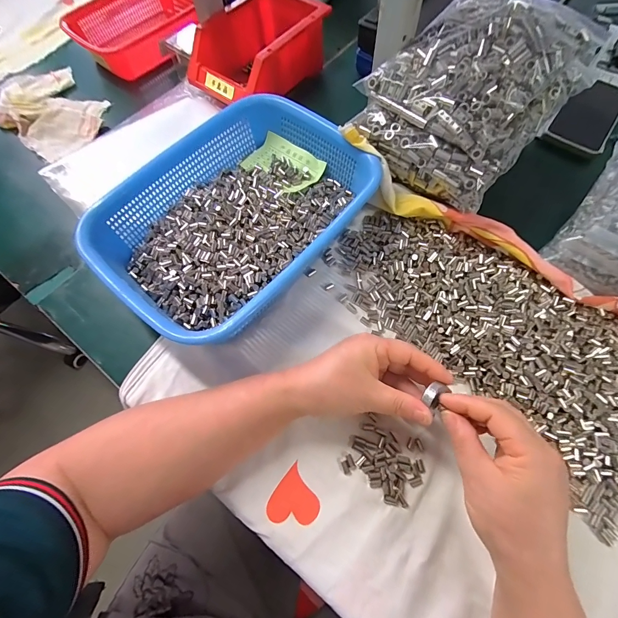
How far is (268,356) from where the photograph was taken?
1.122ft

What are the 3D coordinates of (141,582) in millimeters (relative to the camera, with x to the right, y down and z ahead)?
(-197, 321, 390)

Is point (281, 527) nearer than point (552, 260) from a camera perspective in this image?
Yes

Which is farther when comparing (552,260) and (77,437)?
(552,260)

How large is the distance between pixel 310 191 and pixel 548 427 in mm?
346

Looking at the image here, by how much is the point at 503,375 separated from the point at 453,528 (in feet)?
0.47

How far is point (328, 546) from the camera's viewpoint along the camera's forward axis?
27.7cm

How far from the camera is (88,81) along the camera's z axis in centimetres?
55.0

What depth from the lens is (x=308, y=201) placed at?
15.31 inches

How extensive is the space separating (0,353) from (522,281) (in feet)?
4.74

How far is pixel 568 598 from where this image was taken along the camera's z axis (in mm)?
191

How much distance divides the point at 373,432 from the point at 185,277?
238 millimetres

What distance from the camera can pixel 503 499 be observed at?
0.21m

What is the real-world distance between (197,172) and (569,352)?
441 mm

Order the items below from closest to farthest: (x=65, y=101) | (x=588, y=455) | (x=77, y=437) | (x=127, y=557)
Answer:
(x=77, y=437)
(x=588, y=455)
(x=127, y=557)
(x=65, y=101)

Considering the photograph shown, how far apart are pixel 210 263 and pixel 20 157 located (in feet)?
1.24

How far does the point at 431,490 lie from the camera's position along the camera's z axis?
29.2cm

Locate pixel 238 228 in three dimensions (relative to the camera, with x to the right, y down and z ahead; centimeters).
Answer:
(-7.7, -8.8, 36.3)

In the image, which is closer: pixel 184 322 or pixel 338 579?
pixel 338 579

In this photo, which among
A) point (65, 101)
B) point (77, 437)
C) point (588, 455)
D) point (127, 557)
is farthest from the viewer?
point (65, 101)

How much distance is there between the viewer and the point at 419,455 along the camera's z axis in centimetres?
30.3

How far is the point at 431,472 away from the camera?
0.974 ft

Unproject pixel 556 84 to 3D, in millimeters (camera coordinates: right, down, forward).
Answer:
(258, -233, 345)
